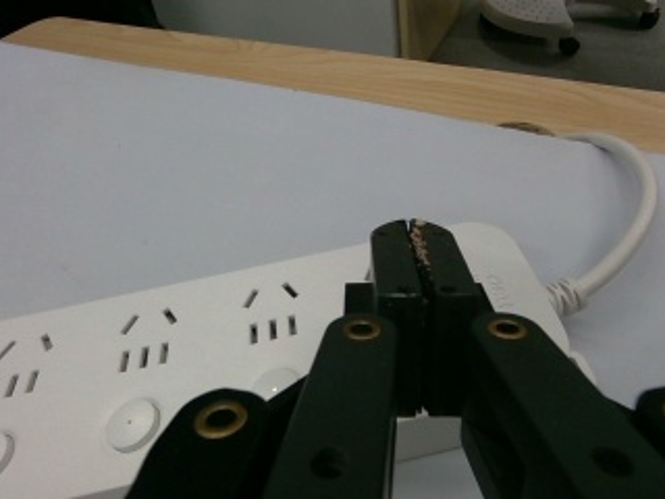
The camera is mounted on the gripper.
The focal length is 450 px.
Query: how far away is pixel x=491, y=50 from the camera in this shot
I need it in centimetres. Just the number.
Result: 160.9
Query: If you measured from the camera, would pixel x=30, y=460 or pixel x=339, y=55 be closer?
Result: pixel x=30, y=460
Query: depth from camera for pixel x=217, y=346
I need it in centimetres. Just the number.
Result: 14.9
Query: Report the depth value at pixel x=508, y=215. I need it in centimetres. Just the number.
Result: 21.1
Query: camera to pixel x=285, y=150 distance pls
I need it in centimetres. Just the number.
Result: 27.5
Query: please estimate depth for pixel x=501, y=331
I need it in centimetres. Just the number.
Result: 7.3
